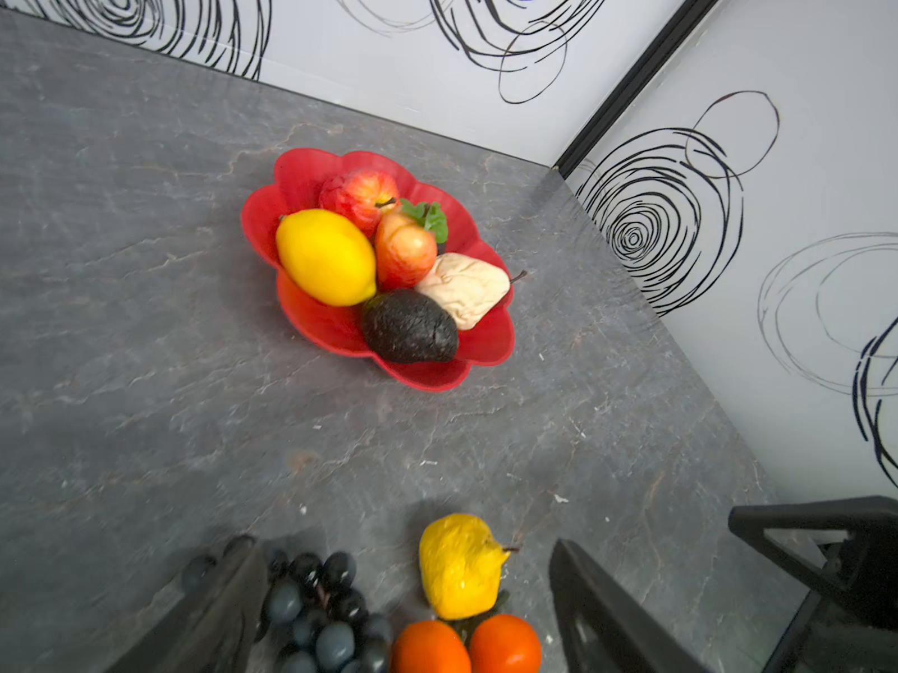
Q1. Placing cropped thumbnails of the red apple at (358, 194) and the smaller orange at (504, 648) side by side in their original left-to-right order, which would be at the left end, the red apple at (358, 194) or the smaller orange at (504, 648)?
A) the smaller orange
B) the red apple
A1. B) the red apple

Q2. Treating the image as a 2D array with row 0 at the bottom, is the lemon at (324, 250) in a higher-numbered row than the larger orange at (429, 650)?
A) yes
B) no
A2. A) yes

Q3. From the middle of the image, which direction, left or right, should a sideways sweep go so that it reaches the border having never met the red flower-shaped fruit bowl at (306, 166)?
A) right
B) left
A3. A) right

Q4. Sliding the smaller orange at (504, 648) toward the lemon at (324, 250)? Push it right or left, as the camera sees it?
A) right
B) left
A4. B) left

